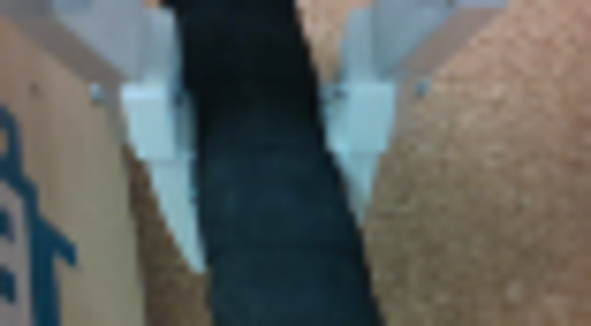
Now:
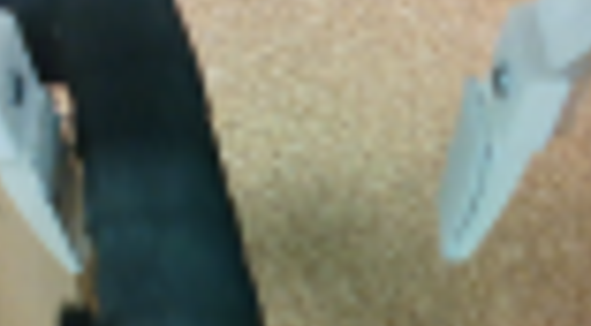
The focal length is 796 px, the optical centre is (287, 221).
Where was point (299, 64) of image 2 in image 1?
out of view
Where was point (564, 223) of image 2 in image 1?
out of view
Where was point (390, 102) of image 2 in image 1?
out of view
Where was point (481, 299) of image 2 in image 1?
out of view
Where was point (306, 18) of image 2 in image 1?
out of view
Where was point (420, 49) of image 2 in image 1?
out of view
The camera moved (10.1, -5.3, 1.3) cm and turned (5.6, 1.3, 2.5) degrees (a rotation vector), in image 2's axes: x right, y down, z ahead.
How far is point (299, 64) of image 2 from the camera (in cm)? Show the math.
In image 1: out of view, so can't triangulate
Depth by eye ≈ 35.2 cm
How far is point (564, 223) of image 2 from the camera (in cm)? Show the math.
In image 1: out of view, so can't triangulate
Depth by eye ≈ 29.8 cm
